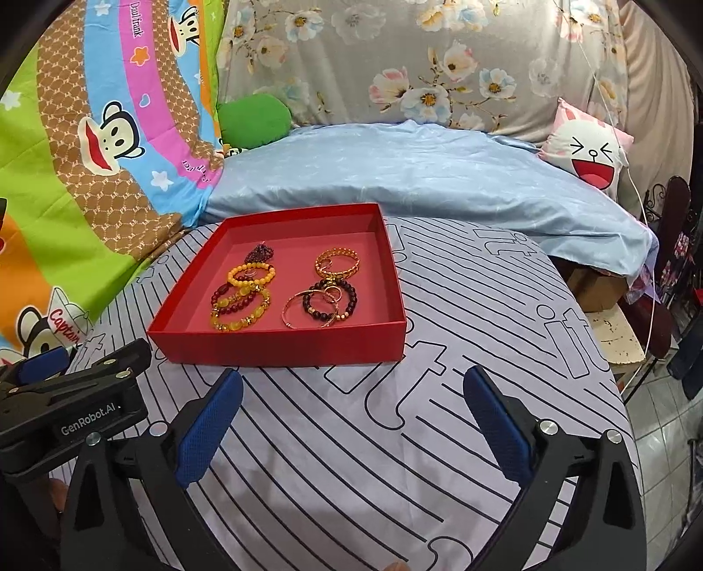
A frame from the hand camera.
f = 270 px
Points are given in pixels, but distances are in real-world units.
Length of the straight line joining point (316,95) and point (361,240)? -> It's about 40 inches.
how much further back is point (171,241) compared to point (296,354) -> Estimated 9 inches.
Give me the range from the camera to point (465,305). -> 11 inches or so.
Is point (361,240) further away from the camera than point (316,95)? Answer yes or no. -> No
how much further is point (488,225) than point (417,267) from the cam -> Roughly 5 inches.
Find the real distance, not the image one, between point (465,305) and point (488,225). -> Somewhere around 11 inches.
